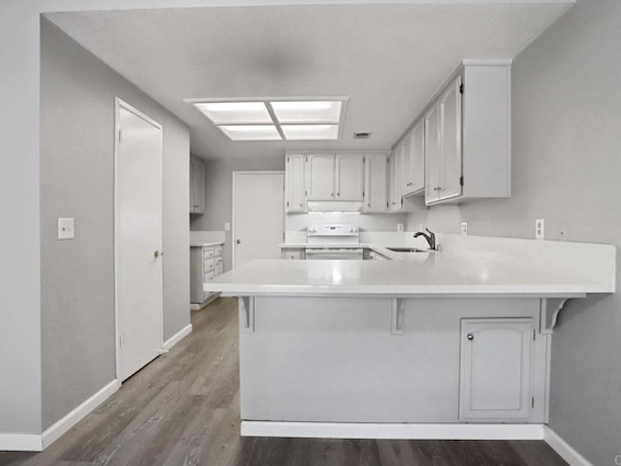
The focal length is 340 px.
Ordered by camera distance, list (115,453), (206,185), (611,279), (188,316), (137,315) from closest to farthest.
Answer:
1. (611,279)
2. (115,453)
3. (137,315)
4. (188,316)
5. (206,185)

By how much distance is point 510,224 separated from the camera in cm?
219

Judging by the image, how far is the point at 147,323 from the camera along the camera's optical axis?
9.38 ft

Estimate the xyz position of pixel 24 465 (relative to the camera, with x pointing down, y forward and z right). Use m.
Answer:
(1.15, 1.68, -1.41)

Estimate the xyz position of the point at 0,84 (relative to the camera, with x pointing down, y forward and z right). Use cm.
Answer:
(-78, 179, -164)

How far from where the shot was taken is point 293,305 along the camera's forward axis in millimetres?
1853

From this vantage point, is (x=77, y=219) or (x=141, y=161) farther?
(x=141, y=161)

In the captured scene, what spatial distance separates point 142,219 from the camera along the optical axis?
280 centimetres

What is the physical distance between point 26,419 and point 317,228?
12.1ft

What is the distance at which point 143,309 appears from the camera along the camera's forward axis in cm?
280

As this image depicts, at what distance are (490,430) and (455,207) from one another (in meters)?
1.87

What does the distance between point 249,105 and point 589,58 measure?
7.47 ft

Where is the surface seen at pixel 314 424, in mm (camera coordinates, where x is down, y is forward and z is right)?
(1059, 1873, 21)

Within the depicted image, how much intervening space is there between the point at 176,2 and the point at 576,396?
277 cm

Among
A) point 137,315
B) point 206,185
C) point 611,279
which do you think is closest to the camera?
point 611,279

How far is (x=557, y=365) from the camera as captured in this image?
5.87ft

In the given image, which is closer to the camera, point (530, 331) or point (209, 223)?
point (530, 331)

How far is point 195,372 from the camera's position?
2.71 m

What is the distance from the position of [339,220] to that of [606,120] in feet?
12.7

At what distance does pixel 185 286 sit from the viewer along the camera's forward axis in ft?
12.0

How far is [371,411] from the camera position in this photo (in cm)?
187

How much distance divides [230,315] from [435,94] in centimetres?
340

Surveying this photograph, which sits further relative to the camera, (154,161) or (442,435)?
(154,161)
